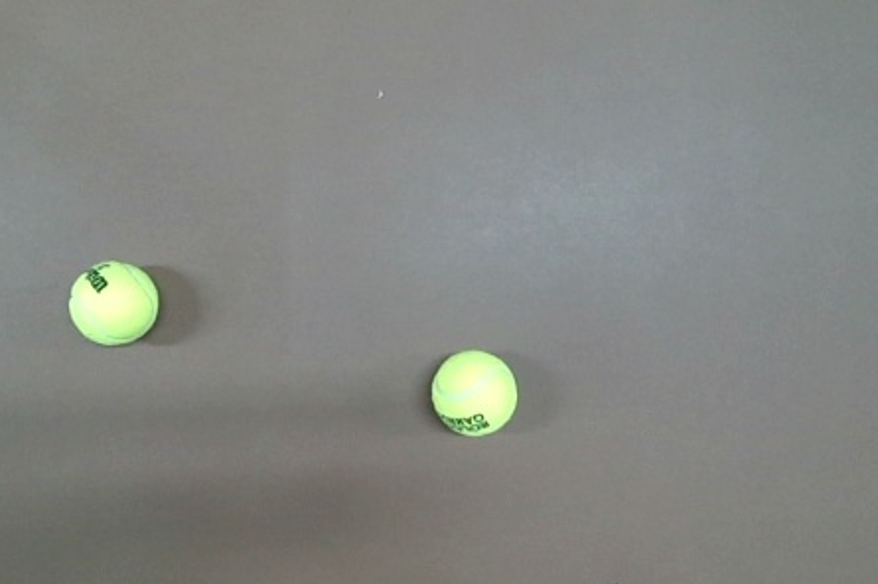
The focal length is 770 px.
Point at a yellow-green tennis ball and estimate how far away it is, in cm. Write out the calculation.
Location: (113, 296)
Endpoints: (70, 302), (156, 302)
Apparent size = 156 - 70 = 86 px
True size ≈ 6.5 cm
Distance from the camera = focal length * true size / apparent size = 770 * 6.5 / 86 = 58.2 cm
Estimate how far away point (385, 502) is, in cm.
65.8
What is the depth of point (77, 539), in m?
0.667
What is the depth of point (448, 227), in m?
0.643
